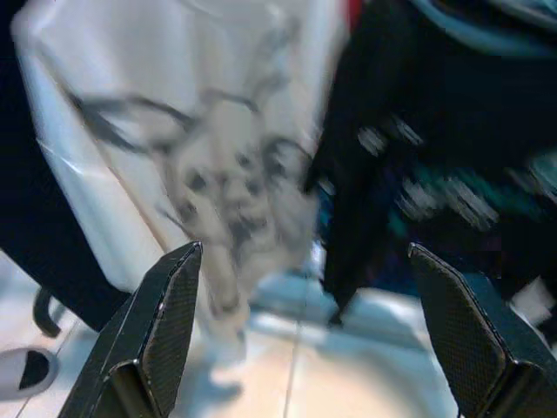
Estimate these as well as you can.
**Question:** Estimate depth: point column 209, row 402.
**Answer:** about 81.9 centimeters

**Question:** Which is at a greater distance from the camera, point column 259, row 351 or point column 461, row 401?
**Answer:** point column 259, row 351

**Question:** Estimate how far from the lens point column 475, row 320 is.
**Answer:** about 7.7 centimeters

